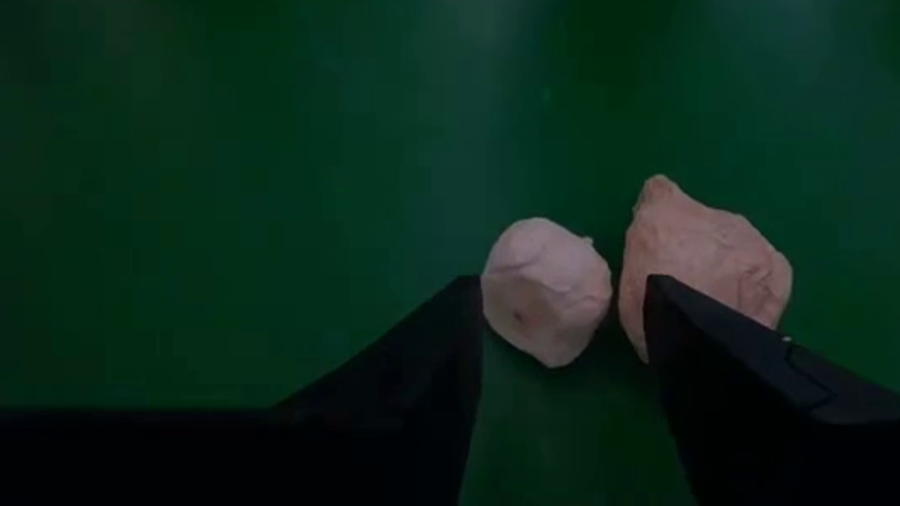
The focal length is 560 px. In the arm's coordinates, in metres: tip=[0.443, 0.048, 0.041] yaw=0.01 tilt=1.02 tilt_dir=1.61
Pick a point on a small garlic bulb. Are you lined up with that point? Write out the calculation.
Small garlic bulb: at (545, 289)
Going straight down, the gripper lands at: (568, 364)
Error right in the picture ≈ -0.005 m
Error up in the picture ≈ 0.012 m
Picture right, in the arm's axes = (cos(yaw), sin(yaw)) = (cos(0.01), sin(0.01)) = (1.000, 0.010)
Picture up, in the arm's axes = (-sin(yaw), cos(yaw)) = (-0.010, 1.000)
Move = error right * picture right + error up * picture up = -0.005 * (1.000, 0.010) + 0.012 * (-0.010, 1.000) = (-0.005, 0.012) m
New position = tip + move = (0.443, 0.048) + (-0.005, 0.012) = (0.438, 0.060) m
Length of the move = sqrt((-0.005)^2 + 0.012^2) = 0.013 m
Lined up (within 0.02 m)? 0.013 < 0.02, so yes
